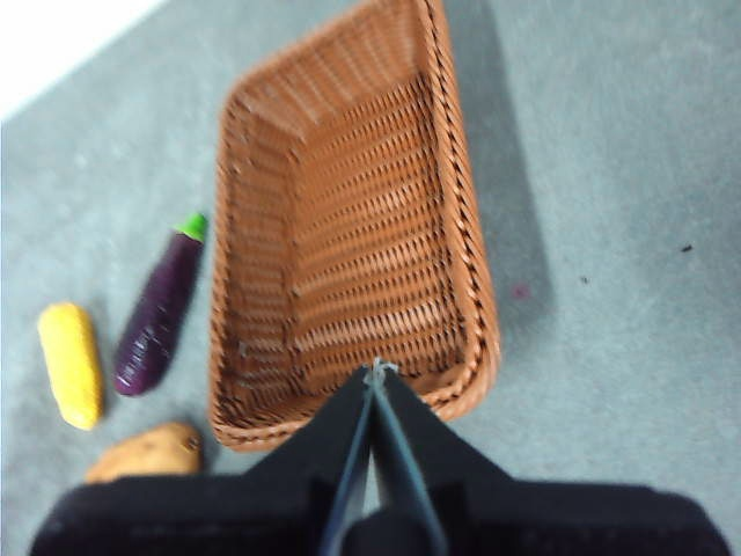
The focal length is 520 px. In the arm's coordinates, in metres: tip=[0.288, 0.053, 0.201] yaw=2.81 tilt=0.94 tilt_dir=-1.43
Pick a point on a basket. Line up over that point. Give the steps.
Basket: pixel (351, 260)
Going straight down, the gripper lands at: (559, 452)
Gap right in the picture ≈ -0.121 m
Gap up in the picture ≈ 0.132 m
Picture right, in the arm's axes = (cos(yaw), sin(yaw)) = (cos(2.81), sin(2.81)) = (-0.946, 0.326)
Picture up, in the arm's axes = (-sin(yaw), cos(yaw)) = (-0.326, -0.946)
Move = gap right × picture right + gap up × picture up = -0.121 × (-0.946, 0.326) + 0.132 × (-0.326, -0.946) = (0.071, -0.164) m
Goal = tip + move = (0.288, 0.053) + (0.071, -0.164) = (0.359, -0.111) m
Distance to move = √(0.071² + (-0.164)²) = 0.179 m
Lined up to begin with (within 0.02 m)? 0.179 ≥ 0.02, so no
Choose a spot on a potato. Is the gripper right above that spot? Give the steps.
Potato: pixel (166, 451)
Going straight down, the gripper lands at: (559, 452)
Gap right in the picture ≈ -0.271 m
Gap up in the picture ≈ 0.009 m
Picture right, in the arm's axes = (cos(yaw), sin(yaw)) = (cos(2.81), sin(2.81)) = (-0.946, 0.326)
Picture up, in the arm's axes = (-sin(yaw), cos(yaw)) = (-0.326, -0.946)
Move = gap right × picture right + gap up × picture up = -0.271 × (-0.946, 0.326) + 0.009 × (-0.326, -0.946) = (0.253, -0.097) m
Goal = tip + move = (0.288, 0.053) + (0.253, -0.097) = (0.541, -0.044) m
Distance to move = √(0.253² + (-0.097)²) = 0.271 m
Lined up (within 0.02 m)? 0.271 ≥ 0.02, so no
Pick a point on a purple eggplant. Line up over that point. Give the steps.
Purple eggplant: pixel (147, 344)
Going straight down, the gripper lands at: (559, 452)
Gap right in the picture ≈ -0.321 m
Gap up in the picture ≈ 0.098 m
Picture right, in the arm's axes = (cos(yaw), sin(yaw)) = (cos(2.81), sin(2.81)) = (-0.946, 0.326)
Picture up, in the arm's axes = (-sin(yaw), cos(yaw)) = (-0.326, -0.946)
Move = gap right × picture right + gap up × picture up = -0.321 × (-0.946, 0.326) + 0.098 × (-0.326, -0.946) = (0.272, -0.197) m
Goal = tip + move = (0.288, 0.053) + (0.272, -0.197) = (0.560, -0.144) m
Distance to move = √(0.272² + (-0.197)²) = 0.336 m
Lined up to begin with (within 0.02 m)? 0.336 ≥ 0.02, so no
